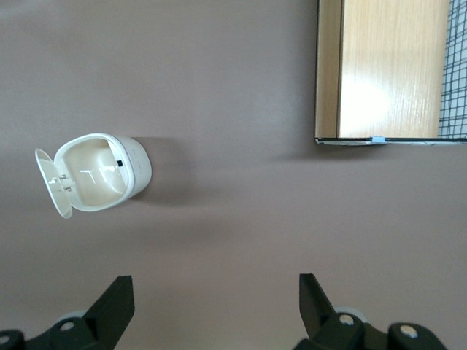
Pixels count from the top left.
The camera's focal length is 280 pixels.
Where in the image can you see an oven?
This photo doesn't show any oven.
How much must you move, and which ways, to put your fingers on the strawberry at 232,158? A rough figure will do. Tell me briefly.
This image doesn't seem to have a strawberry in it.
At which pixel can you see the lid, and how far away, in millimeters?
53,183, 438 millimeters
